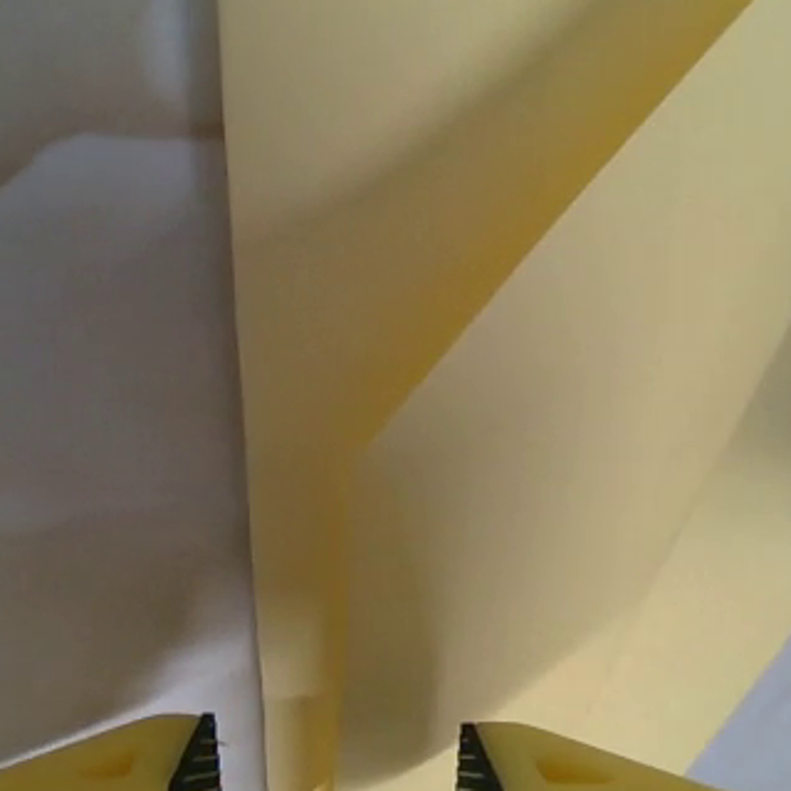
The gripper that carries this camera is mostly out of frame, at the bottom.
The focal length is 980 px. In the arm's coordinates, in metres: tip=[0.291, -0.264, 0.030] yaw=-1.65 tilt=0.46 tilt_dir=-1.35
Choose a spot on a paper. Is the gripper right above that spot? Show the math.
Paper: at (641, 25)
Where the gripper would land: (276, 675)
Offset right in the picture: about 0.040 m
Offset up in the picture: about 0.068 m
Picture right, in the arm's axes = (cos(yaw), sin(yaw)) = (cos(-1.65), sin(-1.65)) = (-0.079, -0.997)
Picture up, in the arm's axes = (-sin(yaw), cos(yaw)) = (0.997, -0.079)
Move = offset right * picture right + offset up * picture up = 0.040 * (-0.079, -0.997) + 0.068 * (0.997, -0.079) = (0.065, -0.045) m
Target = tip + move = (0.291, -0.264) + (0.065, -0.045) = (0.356, -0.309) m
Length of the move = sqrt(0.065^2 + (-0.045)^2) = 0.079 m
Lined up (within 0.02 m)? 0.079 >= 0.02, so no
